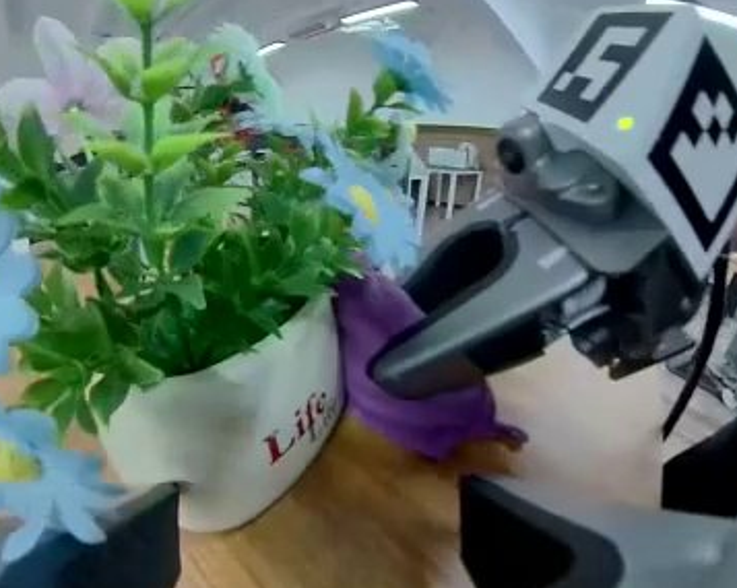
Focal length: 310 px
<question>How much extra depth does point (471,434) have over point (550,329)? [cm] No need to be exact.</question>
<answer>4</answer>
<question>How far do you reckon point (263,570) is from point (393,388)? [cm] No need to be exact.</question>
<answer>10</answer>
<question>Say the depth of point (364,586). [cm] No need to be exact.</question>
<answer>9</answer>
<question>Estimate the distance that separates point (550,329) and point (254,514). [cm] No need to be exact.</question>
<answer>15</answer>
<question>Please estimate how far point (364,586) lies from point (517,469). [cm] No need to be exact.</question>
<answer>10</answer>
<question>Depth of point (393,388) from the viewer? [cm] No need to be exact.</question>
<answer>14</answer>
